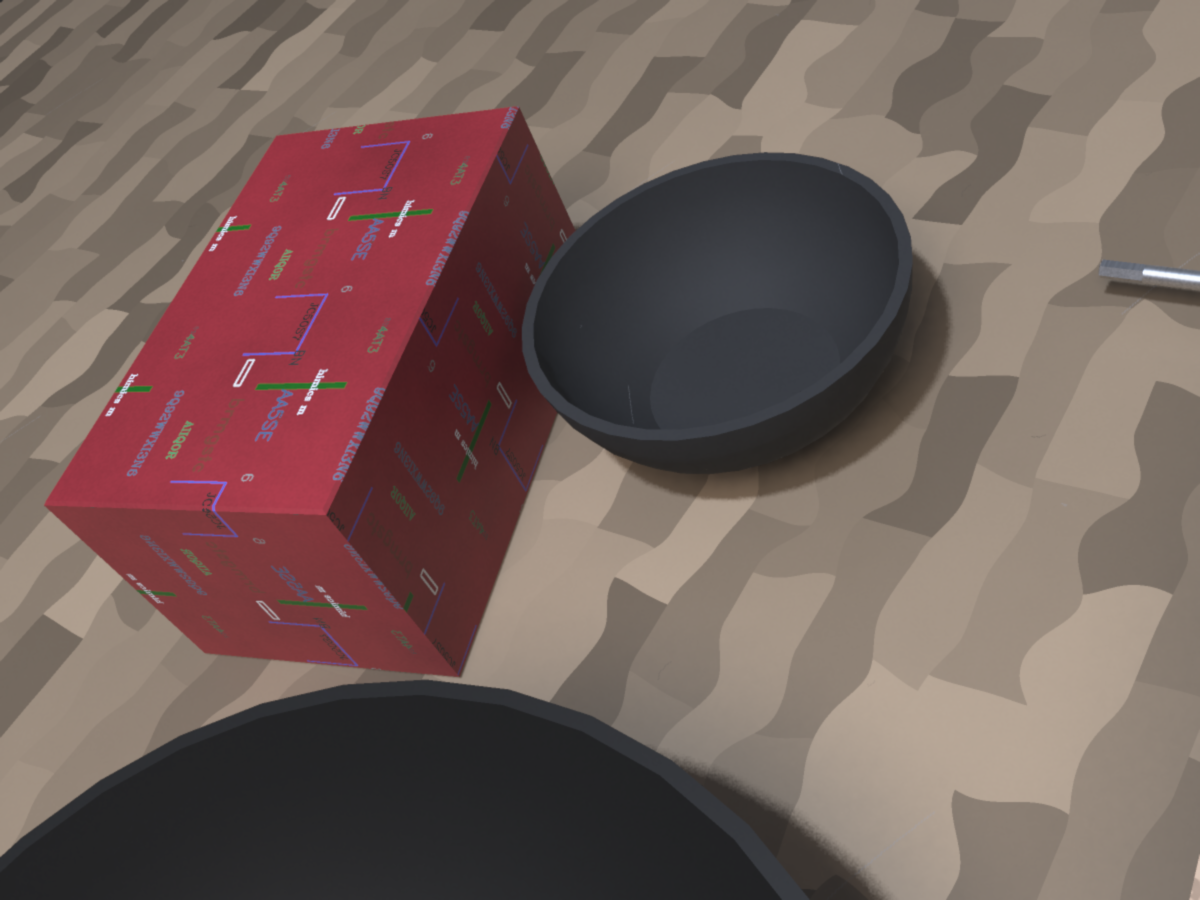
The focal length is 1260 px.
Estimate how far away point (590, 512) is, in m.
0.32
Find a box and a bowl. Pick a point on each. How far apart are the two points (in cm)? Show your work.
Box: pixel (337, 402), depth ≈ 26.9 cm
Bowl: pixel (722, 311), depth ≈ 34.0 cm
Offset across the image ≈ 9.3 cm
Depth offset = 34.0 − 26.9 = 7.1 cm
Total distance = √(offset across the image² + depth offset²) = √(9.3² + 7.1²) = 11.7 cm
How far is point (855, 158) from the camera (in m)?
0.37
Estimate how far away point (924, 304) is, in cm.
32.4
